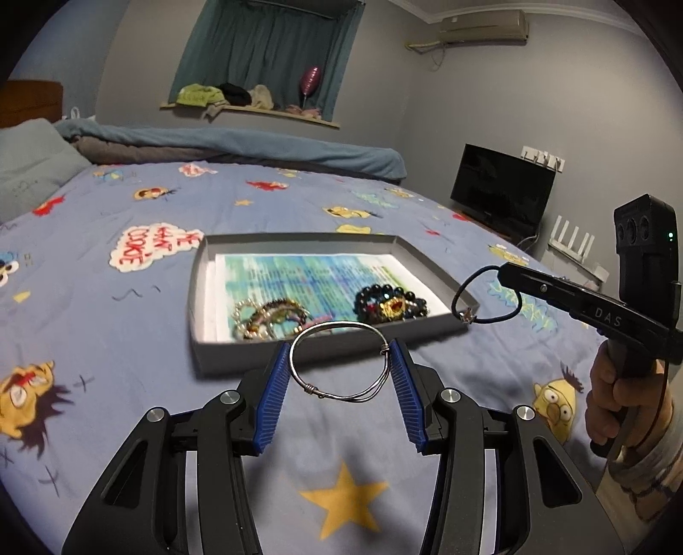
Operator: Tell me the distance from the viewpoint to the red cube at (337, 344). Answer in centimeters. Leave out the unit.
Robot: not visible
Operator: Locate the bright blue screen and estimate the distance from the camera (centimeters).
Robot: not in the image
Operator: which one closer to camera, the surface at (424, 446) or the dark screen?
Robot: surface at (424, 446)
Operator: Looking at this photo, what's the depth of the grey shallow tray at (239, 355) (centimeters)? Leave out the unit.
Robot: 17.0
